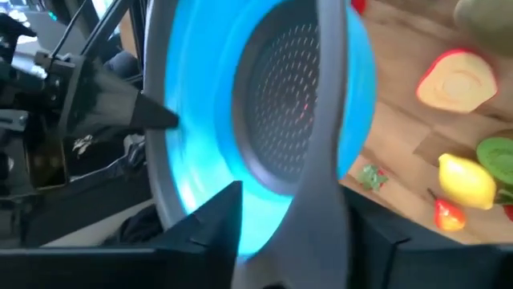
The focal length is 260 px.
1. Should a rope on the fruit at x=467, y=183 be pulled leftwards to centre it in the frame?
Yes
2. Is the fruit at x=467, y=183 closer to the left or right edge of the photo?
Right
